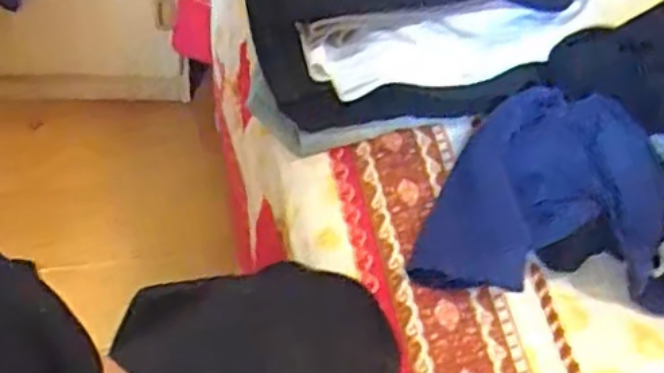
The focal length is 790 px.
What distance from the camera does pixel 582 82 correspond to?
0.701 m

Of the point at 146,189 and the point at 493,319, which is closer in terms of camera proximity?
the point at 493,319

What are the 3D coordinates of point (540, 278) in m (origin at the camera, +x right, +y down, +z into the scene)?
(0.181, 0.079, 0.681)

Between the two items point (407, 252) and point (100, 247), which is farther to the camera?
point (100, 247)

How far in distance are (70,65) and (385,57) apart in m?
0.807

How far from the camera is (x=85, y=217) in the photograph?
59.42 inches

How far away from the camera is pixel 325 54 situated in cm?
71.9

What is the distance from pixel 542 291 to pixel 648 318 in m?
0.096

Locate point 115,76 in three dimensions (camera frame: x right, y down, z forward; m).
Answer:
(-0.376, -0.191, 1.367)

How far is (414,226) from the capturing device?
0.712 m

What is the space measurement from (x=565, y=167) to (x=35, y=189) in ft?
3.672

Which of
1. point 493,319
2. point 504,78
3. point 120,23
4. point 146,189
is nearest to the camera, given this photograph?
point 493,319

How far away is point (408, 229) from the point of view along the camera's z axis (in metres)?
0.711

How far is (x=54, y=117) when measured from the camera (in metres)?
1.418

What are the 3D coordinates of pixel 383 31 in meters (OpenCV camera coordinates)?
(0.048, -0.144, 0.732)

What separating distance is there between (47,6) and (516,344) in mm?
938

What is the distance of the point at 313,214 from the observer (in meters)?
0.726

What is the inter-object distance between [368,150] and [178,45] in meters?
0.614

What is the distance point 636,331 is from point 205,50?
2.676 ft

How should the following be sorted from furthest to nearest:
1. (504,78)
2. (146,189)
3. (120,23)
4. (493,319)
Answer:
(146,189) → (120,23) → (504,78) → (493,319)

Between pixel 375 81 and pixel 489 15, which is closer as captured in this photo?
pixel 375 81

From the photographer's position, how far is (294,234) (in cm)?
72.3

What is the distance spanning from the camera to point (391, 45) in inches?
28.62
